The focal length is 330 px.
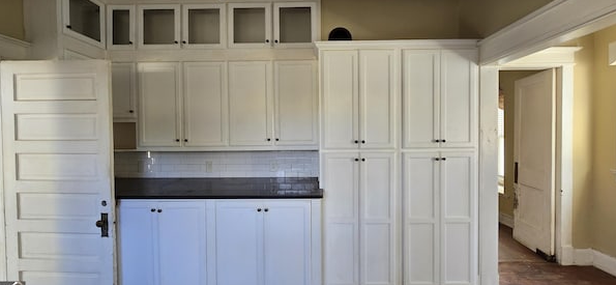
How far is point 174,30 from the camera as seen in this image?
10.2 feet

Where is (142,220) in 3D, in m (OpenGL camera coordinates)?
(-1.29, -0.60, -2.60)

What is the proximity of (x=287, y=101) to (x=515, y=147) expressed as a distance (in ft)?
10.0

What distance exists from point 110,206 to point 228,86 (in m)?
1.37

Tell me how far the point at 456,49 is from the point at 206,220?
240 cm

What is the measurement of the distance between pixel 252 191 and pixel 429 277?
1.62 m

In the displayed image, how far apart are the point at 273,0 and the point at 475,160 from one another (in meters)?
2.24

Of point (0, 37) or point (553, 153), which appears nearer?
point (0, 37)

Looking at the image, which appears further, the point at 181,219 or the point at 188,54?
the point at 188,54

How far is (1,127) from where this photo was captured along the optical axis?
7.82 ft

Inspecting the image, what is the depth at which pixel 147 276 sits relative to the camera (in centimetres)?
261

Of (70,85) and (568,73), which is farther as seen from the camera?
(568,73)

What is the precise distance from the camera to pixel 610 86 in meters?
3.23

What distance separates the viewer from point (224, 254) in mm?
2604

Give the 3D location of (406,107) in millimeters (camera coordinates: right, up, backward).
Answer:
(793, 284, -2672)

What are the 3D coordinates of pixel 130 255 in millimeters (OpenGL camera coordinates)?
(-1381, -880, -2604)

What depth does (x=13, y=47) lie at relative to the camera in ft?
7.90

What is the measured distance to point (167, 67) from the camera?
308 cm

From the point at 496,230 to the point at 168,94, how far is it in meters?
3.10

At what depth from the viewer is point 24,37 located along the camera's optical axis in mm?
2521

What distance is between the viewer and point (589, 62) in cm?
340
